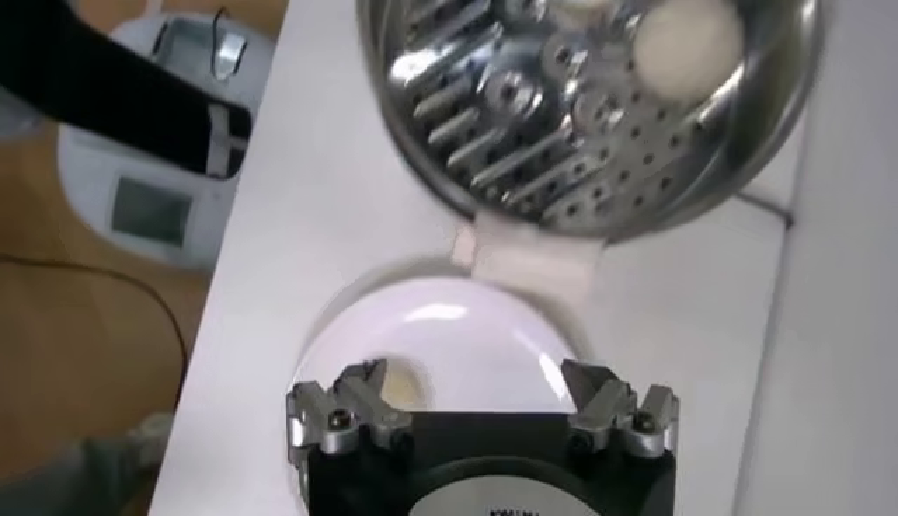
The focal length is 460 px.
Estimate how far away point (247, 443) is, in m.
0.474
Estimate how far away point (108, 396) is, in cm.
126.0
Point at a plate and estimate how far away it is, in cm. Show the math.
Location: (484, 349)
Endpoints: (313, 339), (570, 348)
Size in pixels = sqrt((570 - 313)^2 + (348 - 339)^2) = 257 px
True size ≈ 25.9 cm
Distance from the camera = focal length * true size / size in pixels = 460 * 25.9 / 257 = 46.4 cm
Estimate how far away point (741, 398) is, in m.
0.485
